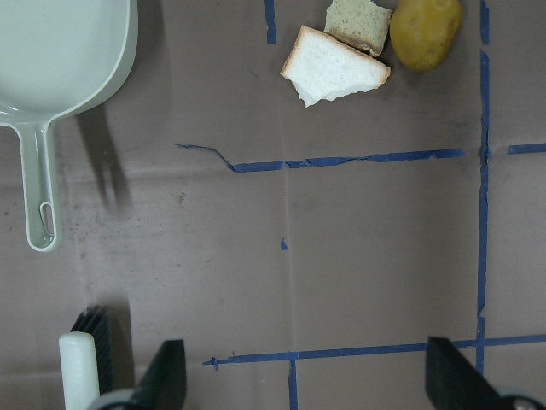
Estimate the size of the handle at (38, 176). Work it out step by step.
Physical span ≈ 12.8 cm
Edge pixels: (32, 123), (47, 250)
Span in pixels = √((47 − 32)² + (250 − 123)²) = 128 px
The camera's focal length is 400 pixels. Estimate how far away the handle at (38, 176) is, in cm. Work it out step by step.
Distance from the camera = focal length × physical span / span in pixels = 400 × 12.8 / 128 = 40.0 cm
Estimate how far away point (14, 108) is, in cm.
45.0
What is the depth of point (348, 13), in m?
0.421
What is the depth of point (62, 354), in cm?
43.5
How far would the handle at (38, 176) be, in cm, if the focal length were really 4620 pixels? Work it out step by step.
Distance from the camera = focal length × physical span / span in pixels = 4620 × 12.8 / 128 = 462.0 cm
